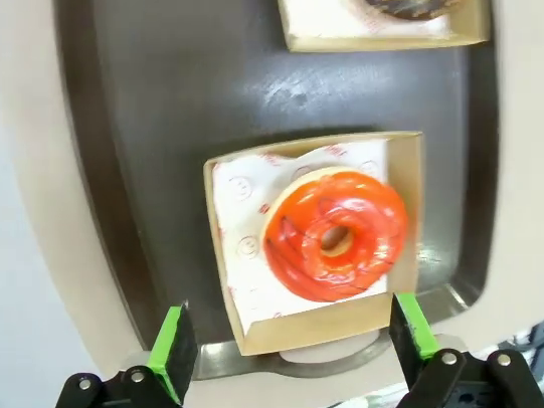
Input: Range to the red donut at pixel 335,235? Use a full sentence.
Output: The red donut at pixel 335,235 has a depth from the camera of 23.6 cm.
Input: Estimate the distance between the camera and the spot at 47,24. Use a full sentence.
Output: The camera depth at the spot at 47,24 is 19.2 cm.
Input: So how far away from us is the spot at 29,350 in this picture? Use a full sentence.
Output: The camera's distance to the spot at 29,350 comes out to 27.5 cm.
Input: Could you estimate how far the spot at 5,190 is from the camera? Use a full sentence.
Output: From where the picture was taken, the spot at 5,190 is about 22.7 cm away.
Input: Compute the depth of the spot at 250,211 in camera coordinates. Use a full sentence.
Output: The camera depth at the spot at 250,211 is 23.6 cm.
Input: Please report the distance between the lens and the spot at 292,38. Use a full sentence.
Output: The range from the camera to the spot at 292,38 is 20.0 cm.
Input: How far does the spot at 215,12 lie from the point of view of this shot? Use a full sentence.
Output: The distance from the camera to the spot at 215,12 is 20.2 cm.
